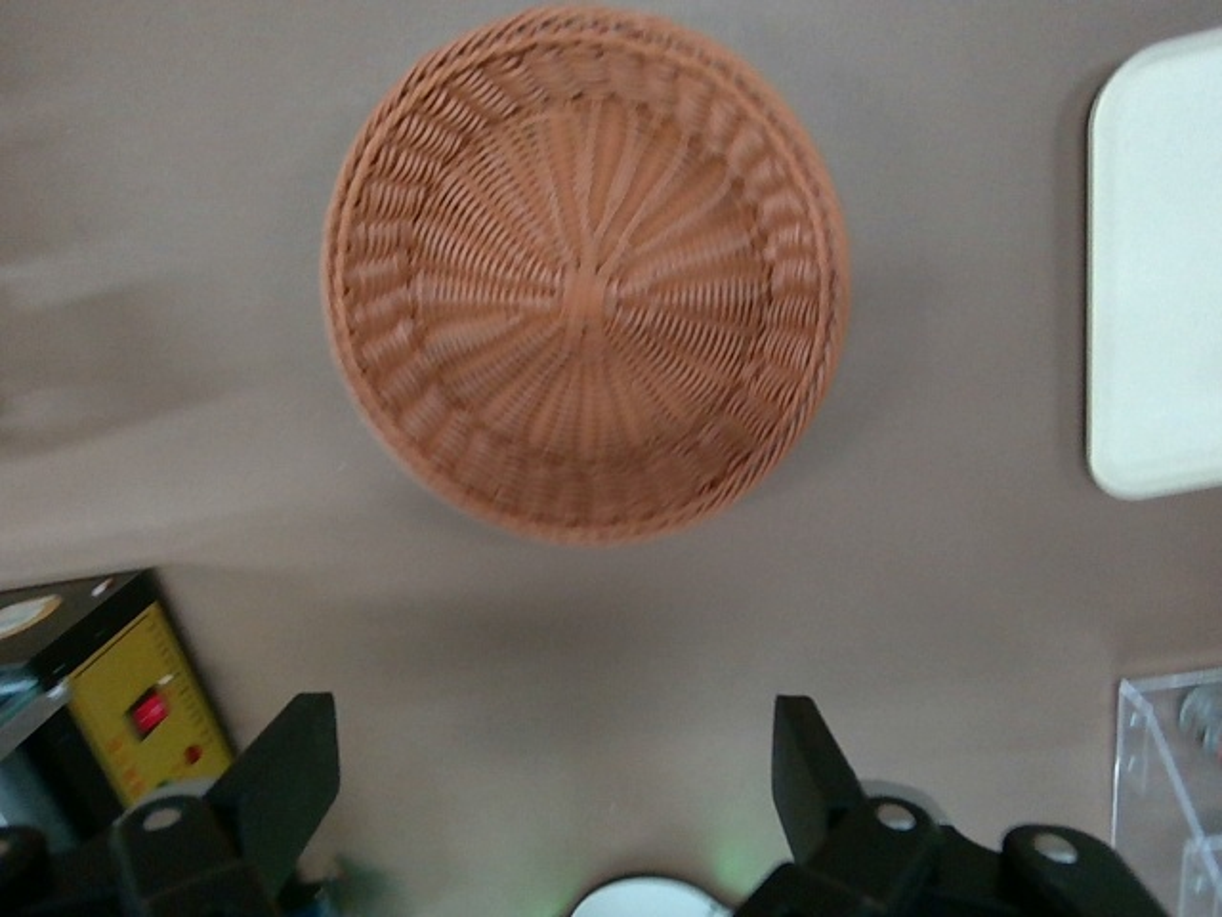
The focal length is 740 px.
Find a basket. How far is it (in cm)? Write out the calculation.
Pixel: (587, 253)
Edge pixels: (323, 276), (846, 276)
Size in pixels = 846 - 323 = 523 px
Real size ≈ 28.6 cm
Depth = focal length × real size / size in pixels = 740 × 28.6 / 523 = 40.5 cm
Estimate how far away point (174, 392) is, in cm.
49.7
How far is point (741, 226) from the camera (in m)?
0.43
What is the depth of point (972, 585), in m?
0.52
